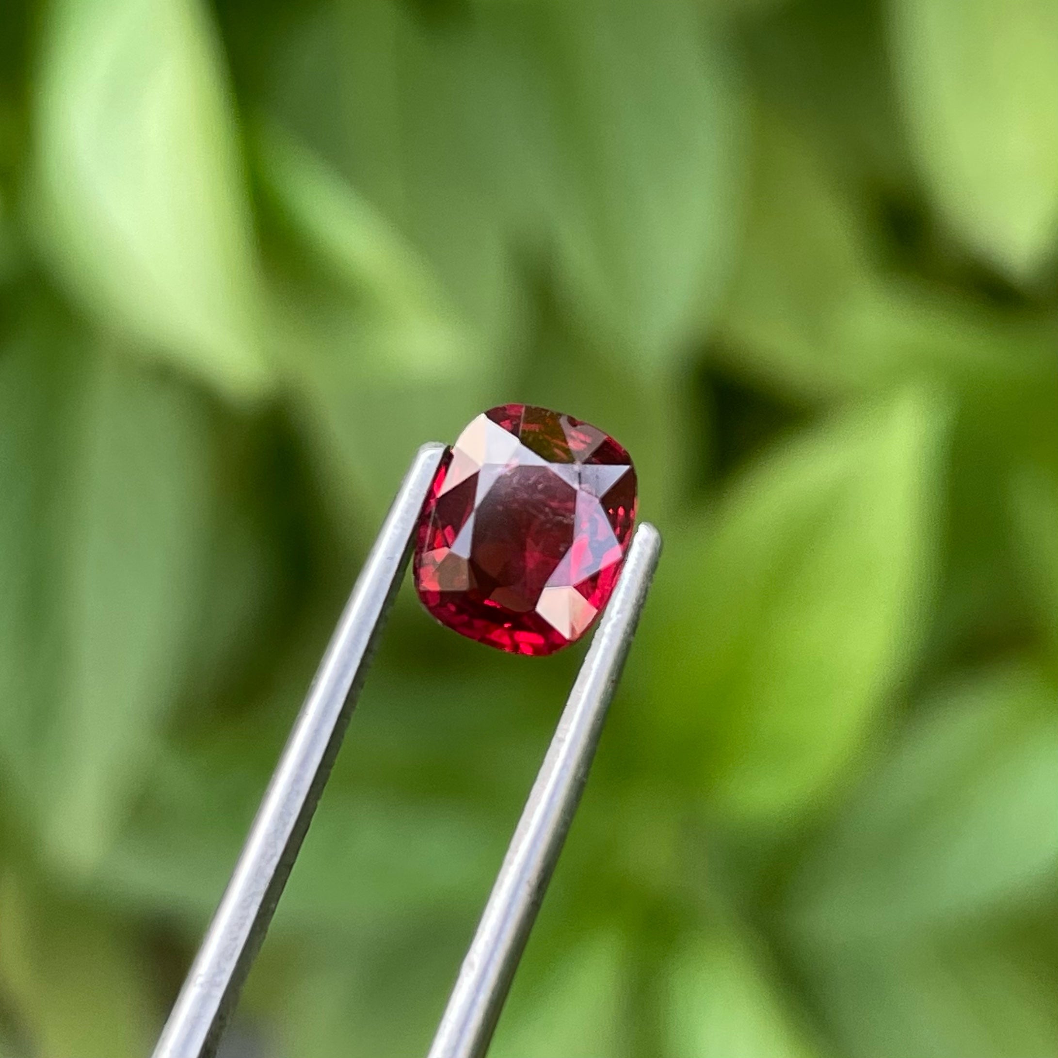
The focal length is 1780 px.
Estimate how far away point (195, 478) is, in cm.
16.3
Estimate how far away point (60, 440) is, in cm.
15.8
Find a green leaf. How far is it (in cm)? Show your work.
Position in the image: (797, 611)
Edge pixels: (711, 794), (908, 392)
Span in the image = √((908 − 711)² + (794 − 392)²) = 448 px
True span ≈ 4.0 cm
Depth = focal length × true span ÷ span in the image = 1780 × 4.0 ÷ 448 = 15.9 cm
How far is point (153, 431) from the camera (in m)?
0.161
